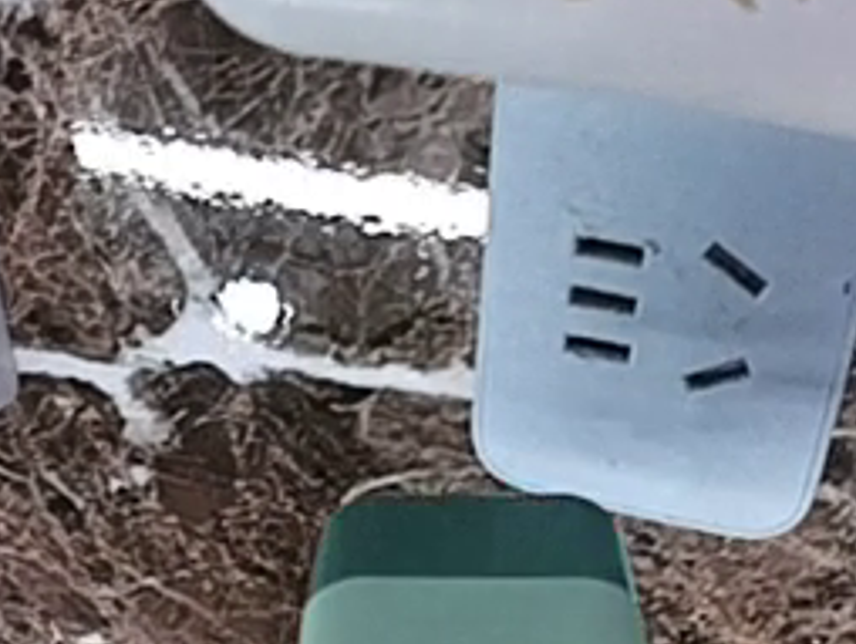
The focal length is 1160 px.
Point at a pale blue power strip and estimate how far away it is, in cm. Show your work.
Pixel: (682, 251)
Endpoints: (483, 277), (854, 350)
Apparent span = √((854 - 483)² + (350 - 277)²) = 378 px
True span ≈ 4.3 cm
Distance from the camera = focal length × true span / apparent span = 1160 × 4.3 / 378 = 13.2 cm
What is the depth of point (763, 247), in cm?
12.1
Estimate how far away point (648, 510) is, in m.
0.138
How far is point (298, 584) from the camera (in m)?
0.201
